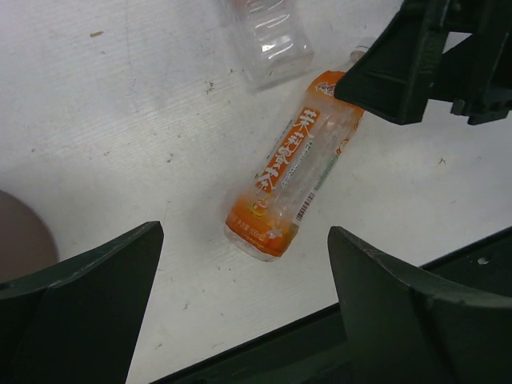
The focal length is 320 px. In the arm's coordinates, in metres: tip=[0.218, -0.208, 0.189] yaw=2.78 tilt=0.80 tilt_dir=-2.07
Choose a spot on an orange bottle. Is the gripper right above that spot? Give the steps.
Orange bottle: pixel (267, 212)
Spot straight below the gripper: (227, 196)
Error right in the image ~ 0.030 m
Error up in the image ~ -0.007 m
Image right, in the arm's axes = (cos(yaw), sin(yaw)) = (cos(2.78), sin(2.78)) = (-0.935, 0.354)
Image up, in the arm's axes = (-sin(yaw), cos(yaw)) = (-0.354, -0.935)
Move = error right * image right + error up * image up = 0.030 * (-0.935, 0.354) + (-0.007) * (-0.354, -0.935) = (-0.026, 0.017) m
Target = tip + move = (0.218, -0.208) + (-0.026, 0.017) = (0.192, -0.191) m
Length of the move = sqrt((-0.026)**2 + 0.017**2) = 0.031 m
Lined up (within 0.02 m)? 0.031 >= 0.02, so no
